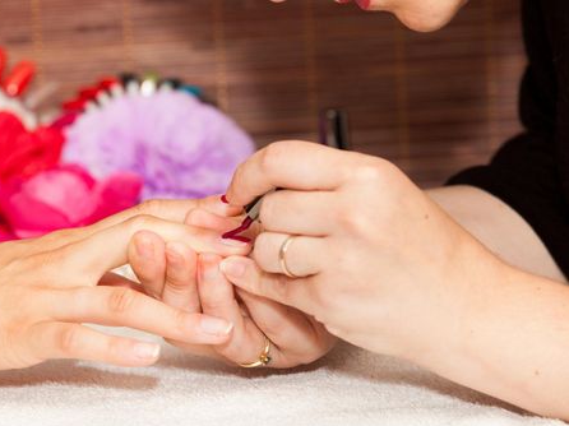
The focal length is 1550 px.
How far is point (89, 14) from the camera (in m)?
1.204
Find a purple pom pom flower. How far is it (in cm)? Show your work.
Location: (160, 144)
Opposite edges: (65, 134), (250, 153)
Size in pixels = √((250 − 65)² + (153 − 134)²) = 186 px
Physical size ≈ 12.7 cm
Depth = focal length × physical size / size in pixels = 1550 × 12.7 / 186 = 105.8 cm
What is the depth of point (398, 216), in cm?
63.5
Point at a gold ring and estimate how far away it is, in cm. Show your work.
Location: (283, 257)
Opposite edges: (286, 239), (288, 277)
Size in pixels = √((288 − 286)² + (277 − 239)²) = 38 px
Physical size ≈ 1.6 cm
Depth = focal length × physical size / size in pixels = 1550 × 1.6 / 38 = 65.3 cm
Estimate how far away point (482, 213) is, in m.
0.807
